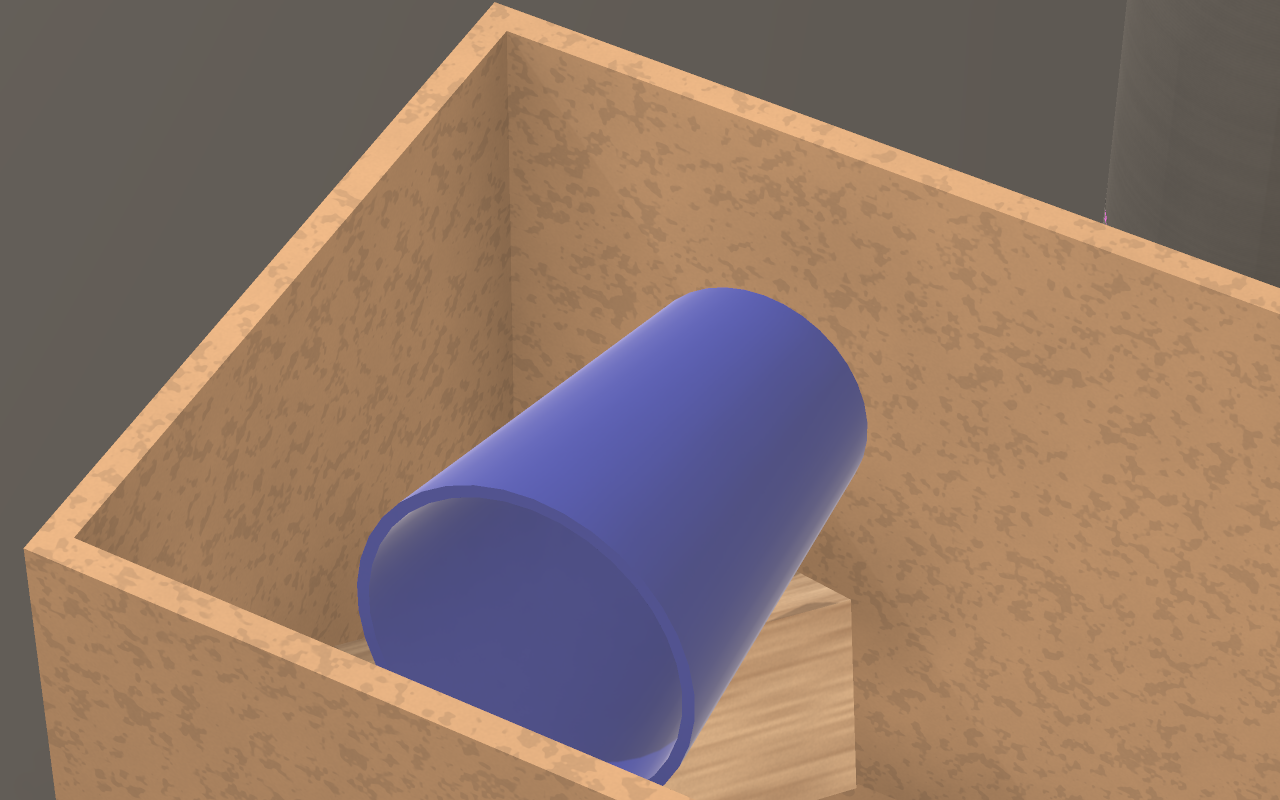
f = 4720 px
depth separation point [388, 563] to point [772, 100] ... 39.3 cm
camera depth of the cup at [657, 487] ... 100.5 cm
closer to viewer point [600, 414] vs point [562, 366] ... point [600, 414]
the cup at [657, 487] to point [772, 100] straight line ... 43.2 cm
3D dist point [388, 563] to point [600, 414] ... 5.7 cm
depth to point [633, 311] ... 115.3 cm
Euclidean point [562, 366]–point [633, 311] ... 3.5 cm
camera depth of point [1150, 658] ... 114.2 cm
